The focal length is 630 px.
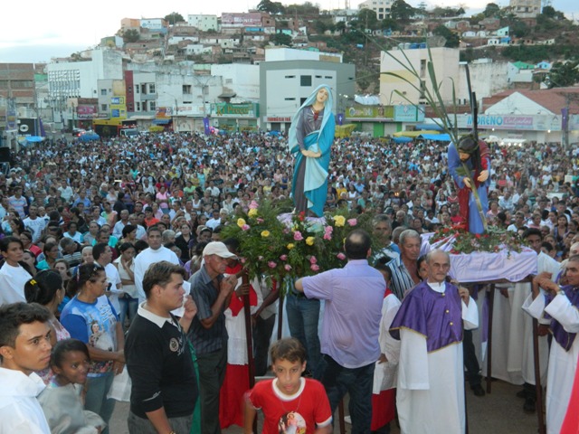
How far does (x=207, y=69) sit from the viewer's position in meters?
72.4

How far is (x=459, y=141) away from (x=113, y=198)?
34.2 ft

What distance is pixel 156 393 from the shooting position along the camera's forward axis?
10.9 feet

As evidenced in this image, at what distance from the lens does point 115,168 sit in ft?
74.4

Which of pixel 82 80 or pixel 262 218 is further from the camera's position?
pixel 82 80

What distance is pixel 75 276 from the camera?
4.71 metres

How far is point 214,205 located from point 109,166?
12.5 meters

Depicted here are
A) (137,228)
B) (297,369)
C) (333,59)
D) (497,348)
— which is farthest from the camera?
(333,59)

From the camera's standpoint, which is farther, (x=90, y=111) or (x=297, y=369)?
(x=90, y=111)

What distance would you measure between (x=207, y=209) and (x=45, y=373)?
9458mm

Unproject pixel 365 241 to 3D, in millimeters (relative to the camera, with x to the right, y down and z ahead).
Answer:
(534, 174, 4371)

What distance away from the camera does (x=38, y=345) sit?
8.94 ft

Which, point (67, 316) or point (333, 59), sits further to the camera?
point (333, 59)

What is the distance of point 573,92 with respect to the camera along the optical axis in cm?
3919

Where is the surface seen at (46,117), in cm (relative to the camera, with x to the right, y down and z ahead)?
(-2607, -1063, 6719)

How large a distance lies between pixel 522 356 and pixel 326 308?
8.62 feet

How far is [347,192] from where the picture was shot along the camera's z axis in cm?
1673

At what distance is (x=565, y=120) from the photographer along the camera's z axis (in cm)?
3300

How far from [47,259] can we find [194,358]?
14.8 feet

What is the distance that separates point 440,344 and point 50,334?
282 cm

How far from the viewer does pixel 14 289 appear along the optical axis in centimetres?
589

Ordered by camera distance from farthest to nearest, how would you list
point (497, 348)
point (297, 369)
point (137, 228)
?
point (137, 228) > point (497, 348) > point (297, 369)

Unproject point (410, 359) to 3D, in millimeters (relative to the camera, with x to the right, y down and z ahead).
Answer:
(895, 1056, 4641)
